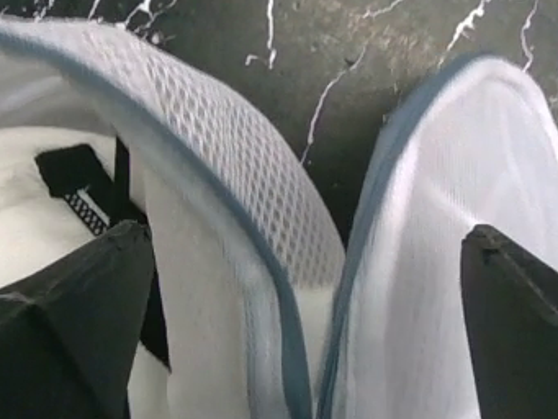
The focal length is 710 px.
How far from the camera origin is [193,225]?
14.5cm

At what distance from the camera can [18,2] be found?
0.868 feet

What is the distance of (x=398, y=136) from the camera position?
16.3 cm

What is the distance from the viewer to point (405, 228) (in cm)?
15.2

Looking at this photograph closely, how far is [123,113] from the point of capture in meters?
0.134

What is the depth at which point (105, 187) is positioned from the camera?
23.0cm

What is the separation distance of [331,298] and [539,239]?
3.45 inches

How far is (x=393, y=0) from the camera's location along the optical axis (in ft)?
0.848

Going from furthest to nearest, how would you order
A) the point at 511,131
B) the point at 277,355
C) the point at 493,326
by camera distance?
the point at 511,131 → the point at 277,355 → the point at 493,326

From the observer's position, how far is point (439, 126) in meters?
0.169

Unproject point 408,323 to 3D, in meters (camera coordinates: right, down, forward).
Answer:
(0.028, 0.024, 0.153)

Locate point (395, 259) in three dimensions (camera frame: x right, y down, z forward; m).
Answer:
(0.025, 0.010, 0.149)

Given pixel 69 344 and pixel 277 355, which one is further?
pixel 277 355

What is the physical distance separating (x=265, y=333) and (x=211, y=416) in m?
0.026

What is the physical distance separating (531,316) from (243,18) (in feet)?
0.632

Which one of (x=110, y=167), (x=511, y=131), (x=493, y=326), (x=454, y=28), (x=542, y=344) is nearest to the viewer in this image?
(x=542, y=344)

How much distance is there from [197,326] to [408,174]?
56 millimetres

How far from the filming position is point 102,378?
0.125m

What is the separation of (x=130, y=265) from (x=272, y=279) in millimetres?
27

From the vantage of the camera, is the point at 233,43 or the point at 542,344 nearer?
the point at 542,344

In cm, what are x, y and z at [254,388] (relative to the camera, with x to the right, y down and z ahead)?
(-0.5, 3.6, 14.8)

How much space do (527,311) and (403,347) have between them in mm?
57

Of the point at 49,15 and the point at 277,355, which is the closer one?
the point at 277,355
